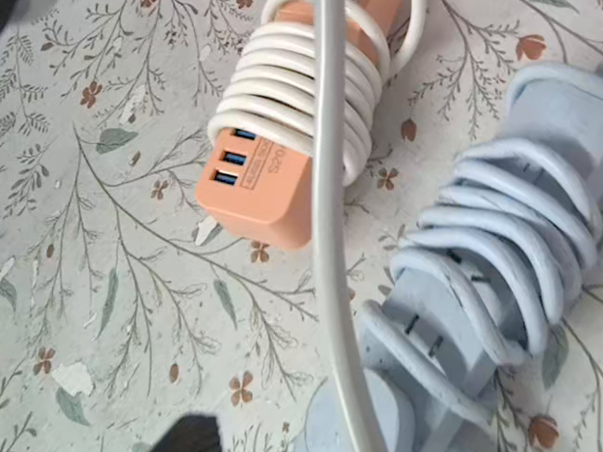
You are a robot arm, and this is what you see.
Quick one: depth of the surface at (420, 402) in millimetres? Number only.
234
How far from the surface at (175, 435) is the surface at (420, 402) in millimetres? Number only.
153
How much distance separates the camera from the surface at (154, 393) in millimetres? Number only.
352
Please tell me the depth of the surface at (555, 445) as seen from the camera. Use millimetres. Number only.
245
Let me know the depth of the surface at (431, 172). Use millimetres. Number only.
306
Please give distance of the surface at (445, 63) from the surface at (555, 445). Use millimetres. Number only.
178
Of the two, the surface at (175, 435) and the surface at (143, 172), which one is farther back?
surface at (143, 172)
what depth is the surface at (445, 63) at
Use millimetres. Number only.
320
